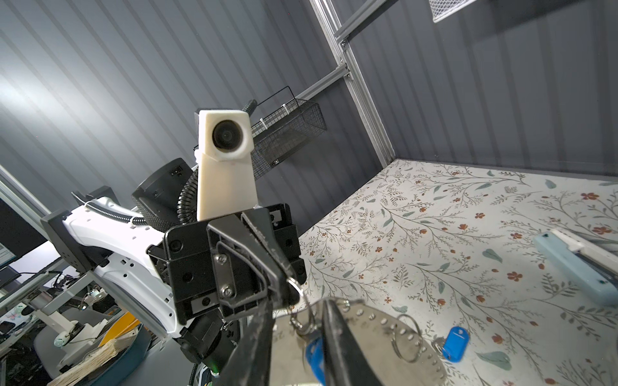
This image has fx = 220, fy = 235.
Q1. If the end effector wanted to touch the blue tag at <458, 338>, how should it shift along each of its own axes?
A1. 0.229 m to the right, 0.228 m down and 0.119 m forward

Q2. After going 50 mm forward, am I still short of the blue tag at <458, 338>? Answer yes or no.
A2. Yes

